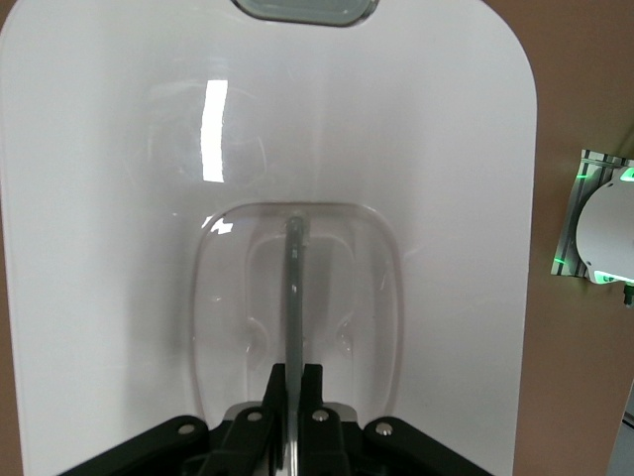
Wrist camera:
In this photo, does the spot at column 458, row 268 lie less than 8 cm from the point the shot was taken from? Write 1 for yes and 0 for no.
0
How far back from the lens is the spot at column 76, row 309? No need to be exact.
approx. 17 cm
depth from camera for the spot at column 577, row 160
No need to be exact.
approx. 54 cm
Can you tell how far the spot at column 173, row 421 is from the camera? No need to be exact.
approx. 11 cm
How distant is the spot at column 577, row 160 from the spot at column 323, row 299? No need to be exact.
approx. 52 cm
